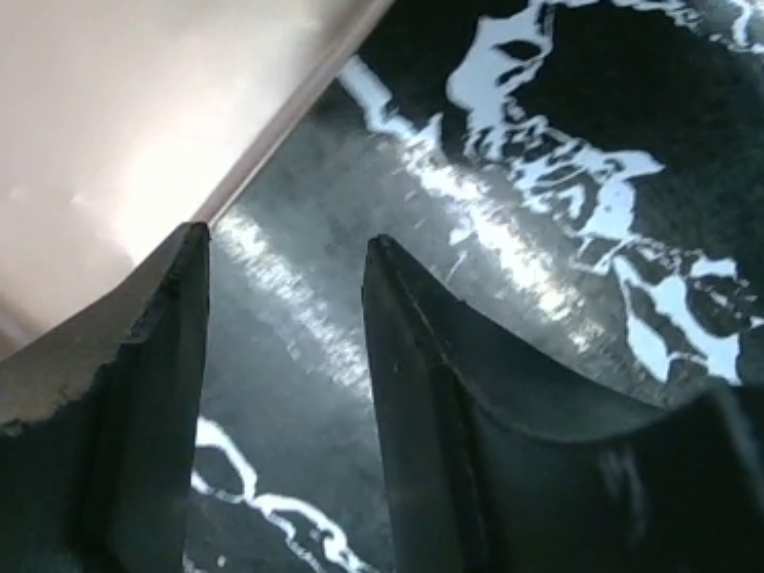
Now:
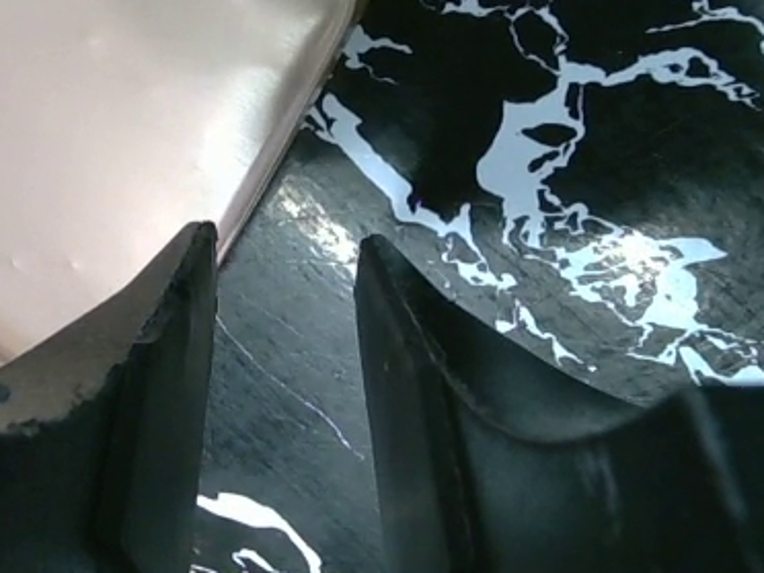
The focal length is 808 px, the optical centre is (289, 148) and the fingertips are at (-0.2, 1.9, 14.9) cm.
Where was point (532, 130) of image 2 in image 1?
[503, 46]
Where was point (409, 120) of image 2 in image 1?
[392, 33]
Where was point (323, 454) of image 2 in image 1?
[271, 366]
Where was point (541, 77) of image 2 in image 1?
out of view
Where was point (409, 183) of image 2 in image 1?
[386, 93]
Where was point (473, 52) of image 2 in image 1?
out of view
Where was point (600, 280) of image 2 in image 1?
[550, 191]
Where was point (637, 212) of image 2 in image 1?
[589, 126]
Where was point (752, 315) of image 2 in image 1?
[678, 226]
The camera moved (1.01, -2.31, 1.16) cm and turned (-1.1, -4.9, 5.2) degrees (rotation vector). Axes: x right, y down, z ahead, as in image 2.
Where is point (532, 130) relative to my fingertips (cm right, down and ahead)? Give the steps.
In image 1: (503, 46)
Lens distortion: small
Corrected for the turn = (503, 46) rotated by (1.1, 4.9, -5.2) degrees = (568, 5)
Shift in y = 5 - 130 = -125 px
Pixels from centre = 5 - 148 = -143 px
Depth = (focal length * move down - pixels from centre * move ahead) / shift = (808 * (-2.31) - (-143) * 1.16) / (-125) = (-1866.48 - (-165.88)) / (-125) = -1700.6 / (-125) = 13.6 cm
Right of the camera = (x - centre x) * depth / focal length = (532 - 289) * 13.6 / 808 = 4.1 cm
Down from the camera = (y - centre y) * depth / focal length = (130 - 148) * 13.6 / 808 = -0.3 cm
From the fingertips = (right, down, depth) - fingertips = (4.1, -0.3, 13.6) - (-0.2, 1.9, 14.9) = (4.3, -2.2, -1.3) cm
Between the fingers? no
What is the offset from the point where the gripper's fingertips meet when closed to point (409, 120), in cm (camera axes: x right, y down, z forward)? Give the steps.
In image 1: (392, 33)
Lens distortion: small
Corrected for the turn = (392, 33) rotated by (1.1, 4.9, -5.2) degrees = (452, 3)
Shift in y = 3 - 120 = -117 px
Pixels from centre = 3 - 148 = -145 px
Depth = (focal length * move down - pixels from centre * move ahead) / shift = (808 * (-2.31) - (-145) * 1.16) / (-117) = (-1866.48 - (-168.2)) / (-117) = -1698.28 / (-117) = 14.5 cm
Right of the camera = (x - centre x) * depth / focal length = (409 - 289) * 14.5 / 808 = 2.2 cm
Down from the camera = (y - centre y) * depth / focal length = (120 - 148) * 14.5 / 808 = -0.5 cm
From the fingertips = (right, down, depth) - fingertips = (2.2, -0.5, 14.5) - (-0.2, 1.9, 14.9) = (2.4, -2.4, -0.4) cm
Between the fingers? no
